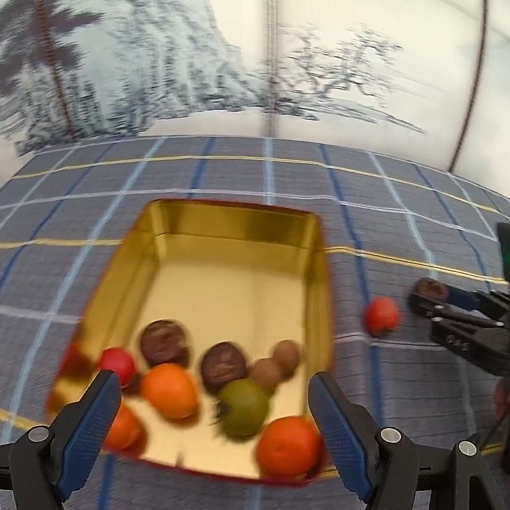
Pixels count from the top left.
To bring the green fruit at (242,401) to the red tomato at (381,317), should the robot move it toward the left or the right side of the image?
Right
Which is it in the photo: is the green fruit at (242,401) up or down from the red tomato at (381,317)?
Down
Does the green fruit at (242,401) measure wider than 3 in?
No
